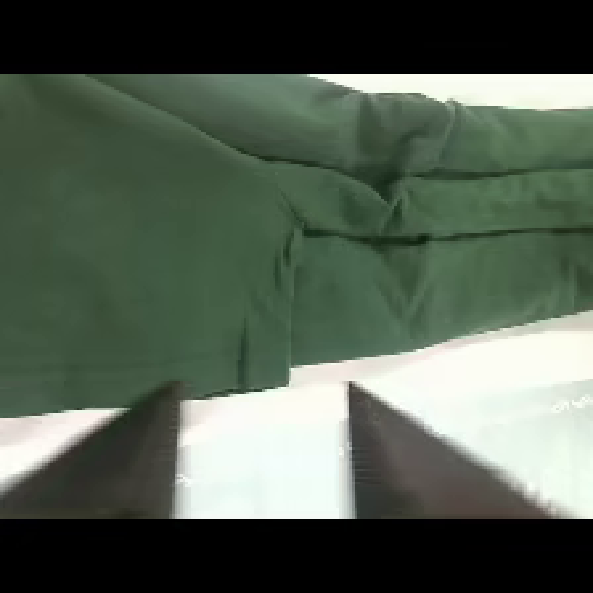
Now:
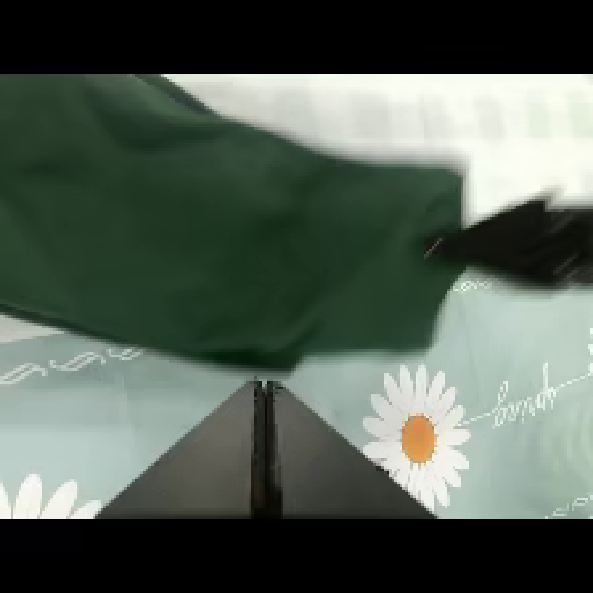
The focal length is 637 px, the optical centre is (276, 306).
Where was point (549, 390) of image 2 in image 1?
out of view
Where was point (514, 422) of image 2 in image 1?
out of view
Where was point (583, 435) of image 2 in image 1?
out of view
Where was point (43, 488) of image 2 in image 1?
out of view
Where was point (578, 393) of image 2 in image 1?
out of view
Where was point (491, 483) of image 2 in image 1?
out of view
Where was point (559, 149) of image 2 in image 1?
out of view
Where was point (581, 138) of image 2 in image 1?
out of view
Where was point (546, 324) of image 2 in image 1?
out of view
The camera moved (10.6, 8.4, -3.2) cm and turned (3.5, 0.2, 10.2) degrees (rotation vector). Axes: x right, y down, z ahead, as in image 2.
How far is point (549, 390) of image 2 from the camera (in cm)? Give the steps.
Match in image 1: out of view, so can't triangulate
Depth by eye ≈ 60.6 cm
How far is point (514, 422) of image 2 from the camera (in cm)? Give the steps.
Match in image 1: out of view, so can't triangulate
Depth by eye ≈ 57.4 cm
